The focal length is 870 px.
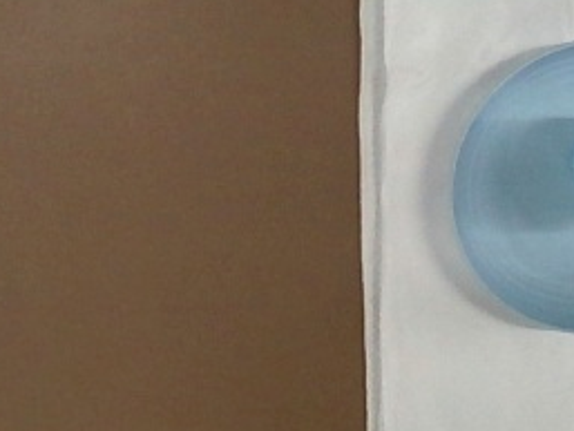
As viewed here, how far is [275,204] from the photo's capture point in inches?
23.94

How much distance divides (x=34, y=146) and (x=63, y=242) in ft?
0.231

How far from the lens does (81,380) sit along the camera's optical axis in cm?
62.6

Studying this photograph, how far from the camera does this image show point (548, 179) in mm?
600

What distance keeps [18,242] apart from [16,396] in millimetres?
116

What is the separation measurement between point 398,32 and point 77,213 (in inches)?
10.00

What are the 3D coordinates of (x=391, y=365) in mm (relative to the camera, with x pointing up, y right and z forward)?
(-108, 75, 625)

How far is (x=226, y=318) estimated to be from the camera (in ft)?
2.035

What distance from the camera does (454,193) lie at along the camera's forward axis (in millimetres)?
598

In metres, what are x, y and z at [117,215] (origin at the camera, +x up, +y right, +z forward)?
(0.000, -0.120, 0.608)

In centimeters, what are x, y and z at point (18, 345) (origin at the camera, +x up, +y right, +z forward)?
(-9.5, -19.6, 62.1)

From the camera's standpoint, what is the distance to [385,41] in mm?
589

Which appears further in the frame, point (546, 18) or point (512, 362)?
point (512, 362)

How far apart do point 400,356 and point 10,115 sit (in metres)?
0.324

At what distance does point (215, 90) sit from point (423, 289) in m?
0.201

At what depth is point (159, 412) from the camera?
63.0cm

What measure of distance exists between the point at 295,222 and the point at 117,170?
5.12 inches

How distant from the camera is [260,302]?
0.619 m

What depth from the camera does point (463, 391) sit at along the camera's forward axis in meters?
0.628

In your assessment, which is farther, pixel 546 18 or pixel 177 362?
pixel 177 362
